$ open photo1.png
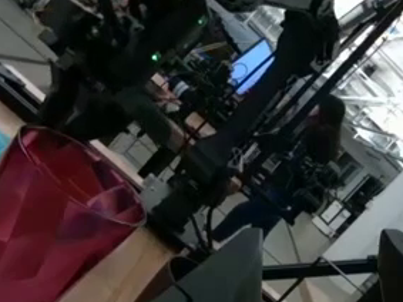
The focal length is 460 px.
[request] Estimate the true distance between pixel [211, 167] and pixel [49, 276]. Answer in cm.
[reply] 45.5 cm
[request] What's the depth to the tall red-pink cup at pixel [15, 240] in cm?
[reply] 26.6 cm
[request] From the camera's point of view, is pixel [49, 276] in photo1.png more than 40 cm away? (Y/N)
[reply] N
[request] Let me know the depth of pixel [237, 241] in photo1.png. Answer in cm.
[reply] 9.6 cm
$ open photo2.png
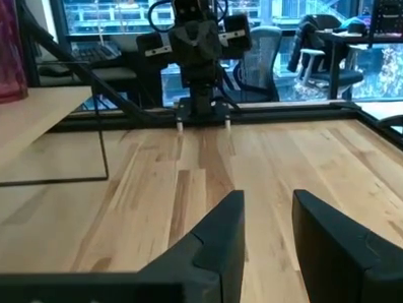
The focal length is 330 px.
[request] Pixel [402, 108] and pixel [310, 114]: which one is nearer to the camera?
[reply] pixel [310, 114]
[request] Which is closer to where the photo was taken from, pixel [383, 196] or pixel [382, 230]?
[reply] pixel [382, 230]
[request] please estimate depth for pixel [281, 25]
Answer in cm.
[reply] 348.5 cm
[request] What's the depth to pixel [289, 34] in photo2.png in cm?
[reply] 350.2 cm
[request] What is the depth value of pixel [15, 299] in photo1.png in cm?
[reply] 28.2 cm
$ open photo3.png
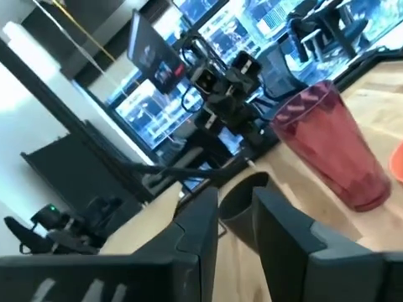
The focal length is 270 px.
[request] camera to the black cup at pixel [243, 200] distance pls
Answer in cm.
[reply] 33.3 cm
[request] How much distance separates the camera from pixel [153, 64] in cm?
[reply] 141.2 cm
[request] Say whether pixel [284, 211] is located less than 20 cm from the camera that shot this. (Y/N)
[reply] Y
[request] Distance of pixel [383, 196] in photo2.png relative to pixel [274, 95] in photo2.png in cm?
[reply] 256.2 cm
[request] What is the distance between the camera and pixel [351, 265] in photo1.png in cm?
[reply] 74.4 cm
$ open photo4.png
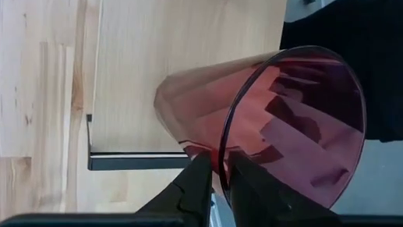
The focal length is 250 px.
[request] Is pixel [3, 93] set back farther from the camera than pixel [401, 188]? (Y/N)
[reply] N
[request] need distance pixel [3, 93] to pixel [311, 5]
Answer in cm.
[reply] 151.9 cm
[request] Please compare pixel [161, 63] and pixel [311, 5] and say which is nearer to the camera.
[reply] pixel [161, 63]
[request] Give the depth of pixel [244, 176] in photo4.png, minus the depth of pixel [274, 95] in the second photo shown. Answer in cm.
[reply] -282.6 cm
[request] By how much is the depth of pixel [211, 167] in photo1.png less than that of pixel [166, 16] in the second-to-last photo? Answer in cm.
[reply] 279.6 cm
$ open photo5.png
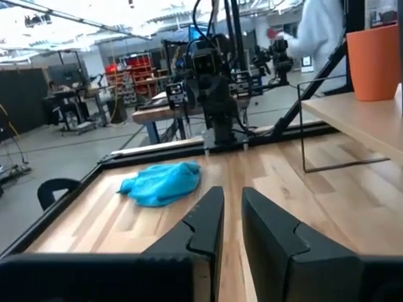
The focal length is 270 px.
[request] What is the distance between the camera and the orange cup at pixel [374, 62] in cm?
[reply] 38.1 cm
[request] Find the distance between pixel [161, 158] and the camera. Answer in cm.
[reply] 79.1 cm
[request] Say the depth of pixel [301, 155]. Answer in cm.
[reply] 64.0 cm
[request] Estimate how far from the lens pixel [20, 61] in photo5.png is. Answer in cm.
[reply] 492.6 cm
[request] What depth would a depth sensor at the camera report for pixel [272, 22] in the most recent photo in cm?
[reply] 434.1 cm
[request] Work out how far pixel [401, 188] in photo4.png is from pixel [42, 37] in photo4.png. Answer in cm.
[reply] 262.6 cm
